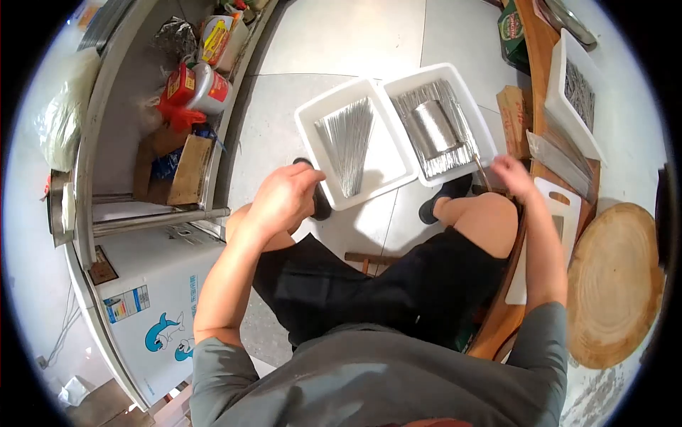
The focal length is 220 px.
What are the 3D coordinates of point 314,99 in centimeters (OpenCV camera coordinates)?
(-9.8, -43.6, 71.9)

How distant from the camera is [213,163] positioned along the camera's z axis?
0.785m

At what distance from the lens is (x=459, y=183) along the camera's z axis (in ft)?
2.380

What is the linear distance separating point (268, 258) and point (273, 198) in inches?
6.83

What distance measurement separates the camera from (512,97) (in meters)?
0.544

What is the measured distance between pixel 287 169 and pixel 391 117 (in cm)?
50.5

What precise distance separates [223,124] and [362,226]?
2.368 ft

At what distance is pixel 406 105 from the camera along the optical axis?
0.728 metres

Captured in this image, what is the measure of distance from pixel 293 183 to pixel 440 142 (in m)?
0.539

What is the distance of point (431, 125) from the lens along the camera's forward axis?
615 mm

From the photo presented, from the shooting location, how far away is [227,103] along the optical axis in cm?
73.7

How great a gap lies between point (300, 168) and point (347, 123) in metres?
0.581

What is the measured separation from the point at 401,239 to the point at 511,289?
460mm

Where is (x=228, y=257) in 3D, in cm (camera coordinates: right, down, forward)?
(-16.3, 5.8, 28.6)

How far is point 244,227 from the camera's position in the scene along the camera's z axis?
0.950 feet

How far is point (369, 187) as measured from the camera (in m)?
0.808

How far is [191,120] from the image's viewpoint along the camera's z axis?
62.4cm

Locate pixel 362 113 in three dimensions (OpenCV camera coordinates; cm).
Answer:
(8.5, -41.3, 78.9)
